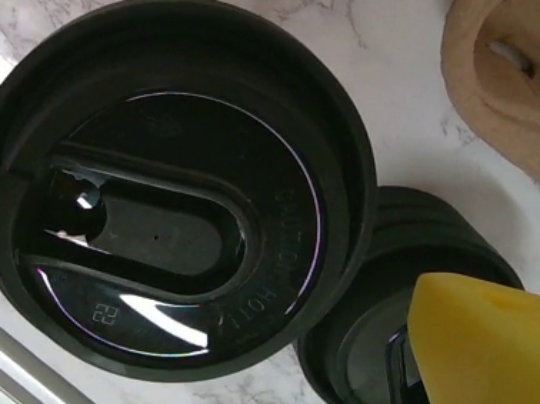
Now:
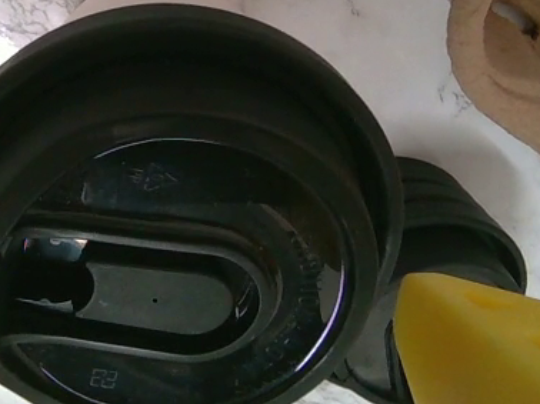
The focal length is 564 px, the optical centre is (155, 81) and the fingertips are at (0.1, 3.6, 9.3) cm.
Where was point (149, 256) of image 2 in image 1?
[156, 196]
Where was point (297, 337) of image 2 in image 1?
[277, 292]
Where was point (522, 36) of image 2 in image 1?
[518, 73]
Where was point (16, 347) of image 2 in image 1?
[34, 269]
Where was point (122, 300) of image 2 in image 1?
[128, 234]
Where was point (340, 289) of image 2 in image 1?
[316, 246]
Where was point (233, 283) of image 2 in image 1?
[224, 229]
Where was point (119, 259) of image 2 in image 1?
[130, 195]
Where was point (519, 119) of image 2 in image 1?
[509, 140]
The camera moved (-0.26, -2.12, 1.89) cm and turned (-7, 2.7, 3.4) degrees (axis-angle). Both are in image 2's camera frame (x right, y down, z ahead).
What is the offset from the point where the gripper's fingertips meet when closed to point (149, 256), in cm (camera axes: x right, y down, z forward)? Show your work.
Match in image 1: (156, 196)
Lens distortion: small
Corrected for the turn = (156, 196) rotated by (7, -2.7, -3.4) degrees = (134, 126)
Parallax in y = 126 - 256 = -130 px
Pixels from centre = 126 - 81 = 45 px
Depth = (focal length * move down - pixels from centre * move ahead) / parallax = (564 * (-2.12) - 45 * 1.89) / (-130) = (-1195.68 - 85.05) / (-130) = -1280.73 / (-130) = 9.9 cm
Right of the camera = (x - centre x) * depth / focal length = (149 - 155) * 9.9 / 564 = -0.1 cm
Down from the camera = (y - centre y) * depth / focal length = (256 - 81) * 9.9 / 564 = 3.1 cm
Offset = (right, down, depth) - fingertips = (-0.1, 3.1, 9.9) - (0.1, 3.6, 9.3) = (-0.2, -0.5, 0.6) cm
Between the fingers? maybe
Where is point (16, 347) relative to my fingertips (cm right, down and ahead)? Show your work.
Match in image 1: (34, 269)
Lens distortion: small
Corrected for the turn = (34, 269) rotated by (7, -2.7, -3.4) degrees = (20, 204)
Parallax in y = 204 - 347 = -143 px
Pixels from centre = 204 - 81 = 123 px
Depth = (focal length * move down - pixels from centre * move ahead) / parallax = (564 * (-2.12) - 123 * 1.89) / (-143) = (-1195.68 - 232.47) / (-143) = -1428.15 / (-143) = 10.0 cm
Right of the camera = (x - centre x) * depth / focal length = (16 - 155) * 10.0 / 564 = -2.5 cm
Down from the camera = (y - centre y) * depth / focal length = (347 - 81) * 10.0 / 564 = 4.7 cm
Offset = (right, down, depth) - fingertips = (-2.5, 4.7, 10.0) - (0.1, 3.6, 9.3) = (-2.6, 1.1, 0.7) cm
Between the fingers? maybe
